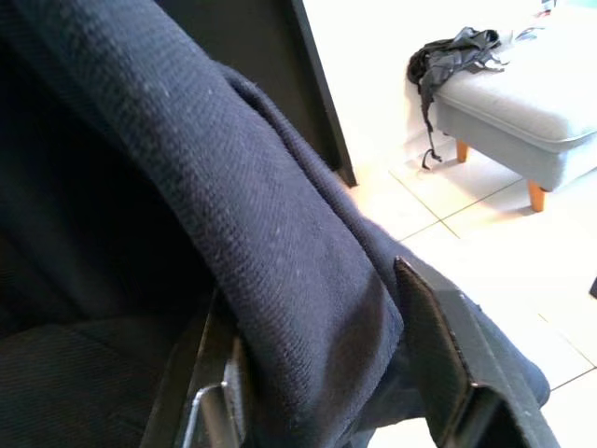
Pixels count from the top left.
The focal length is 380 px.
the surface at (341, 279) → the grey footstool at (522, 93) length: 1014 millimeters
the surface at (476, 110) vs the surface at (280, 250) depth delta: 883 millimeters
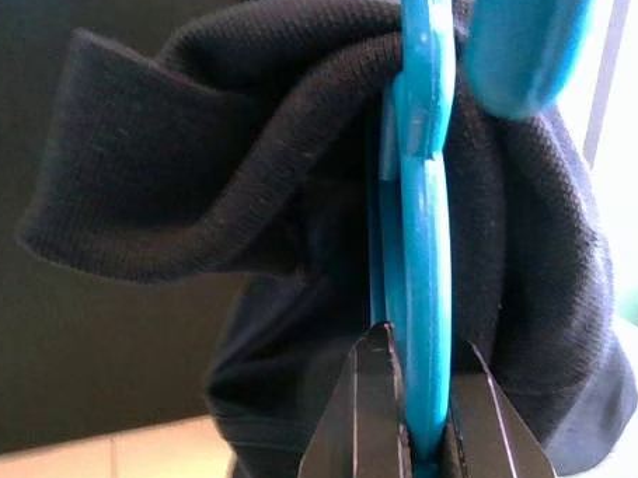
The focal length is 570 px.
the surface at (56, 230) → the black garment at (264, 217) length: 39 millimeters
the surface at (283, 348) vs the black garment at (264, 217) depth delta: 56 millimeters
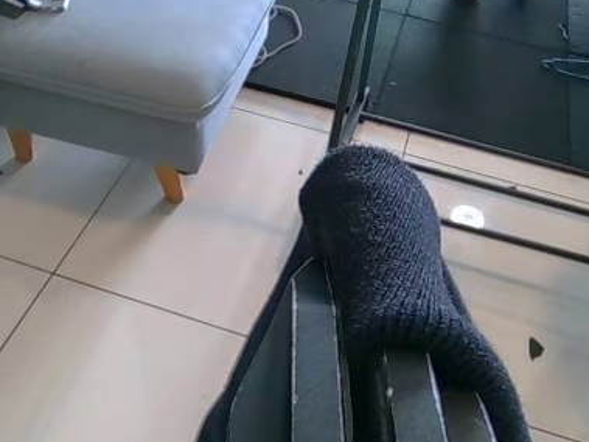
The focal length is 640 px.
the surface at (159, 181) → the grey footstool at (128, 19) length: 333 millimeters
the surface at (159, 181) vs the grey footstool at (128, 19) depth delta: 223 millimeters
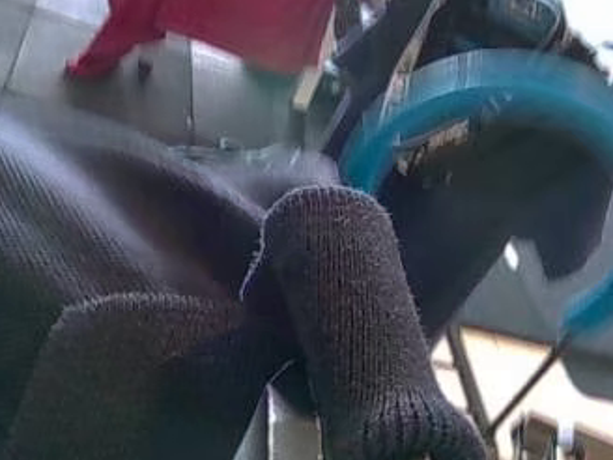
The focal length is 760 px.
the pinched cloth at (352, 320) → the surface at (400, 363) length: 8 millimeters
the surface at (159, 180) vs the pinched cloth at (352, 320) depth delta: 46 millimeters
